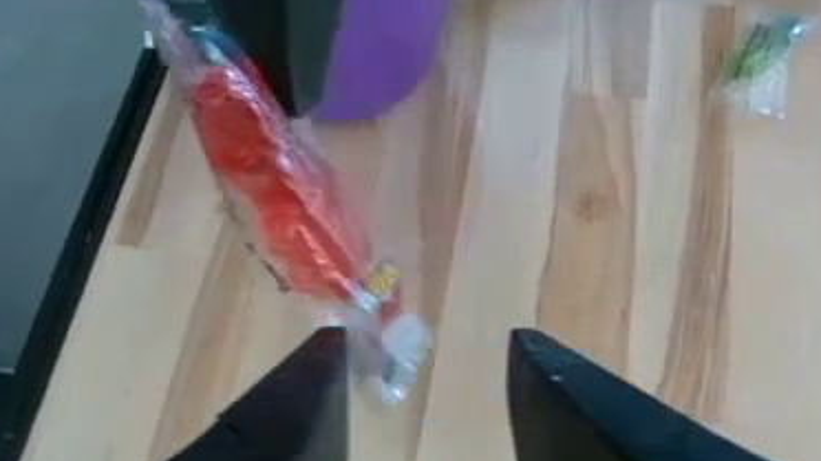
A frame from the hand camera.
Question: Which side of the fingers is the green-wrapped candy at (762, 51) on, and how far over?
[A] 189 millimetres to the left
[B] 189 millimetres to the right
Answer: [B] 189 millimetres to the right

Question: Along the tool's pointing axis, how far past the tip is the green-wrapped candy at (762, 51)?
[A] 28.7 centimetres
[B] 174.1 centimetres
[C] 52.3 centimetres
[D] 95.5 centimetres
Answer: [A] 28.7 centimetres

